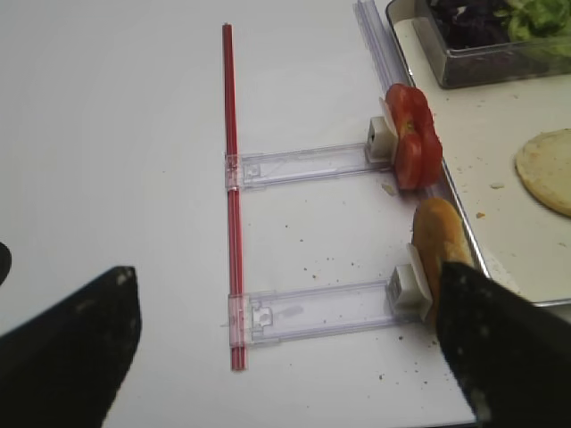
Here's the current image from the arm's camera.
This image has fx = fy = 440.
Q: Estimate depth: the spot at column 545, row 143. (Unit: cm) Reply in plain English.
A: In this image, the depth of the spot at column 545, row 143 is roughly 38.9 cm.
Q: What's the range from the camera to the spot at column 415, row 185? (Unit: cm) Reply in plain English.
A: The spot at column 415, row 185 sits 35.1 cm from the camera.
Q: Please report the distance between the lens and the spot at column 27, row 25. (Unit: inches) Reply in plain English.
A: The spot at column 27, row 25 appears at a camera distance of 22.2 in.
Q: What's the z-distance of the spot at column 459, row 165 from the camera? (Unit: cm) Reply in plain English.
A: Along the camera's viewing axis, the spot at column 459, row 165 is 39.3 cm out.
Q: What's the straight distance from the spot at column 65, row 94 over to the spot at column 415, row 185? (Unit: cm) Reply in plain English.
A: Going straight from the spot at column 65, row 94 to the spot at column 415, row 185 covers 38.5 cm.
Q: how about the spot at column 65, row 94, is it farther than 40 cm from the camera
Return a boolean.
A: True
